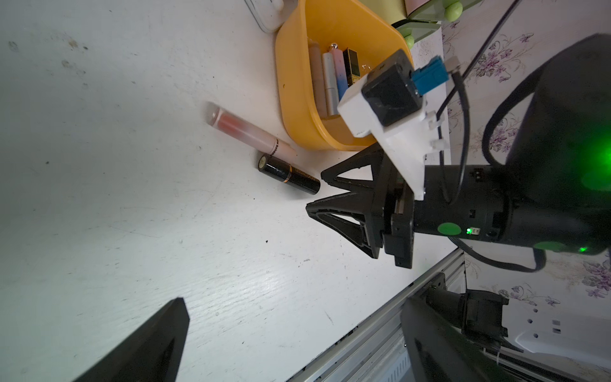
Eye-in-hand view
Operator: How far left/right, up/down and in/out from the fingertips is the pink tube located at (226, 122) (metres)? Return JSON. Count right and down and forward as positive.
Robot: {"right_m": -0.07, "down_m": -0.05, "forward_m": 0.14}
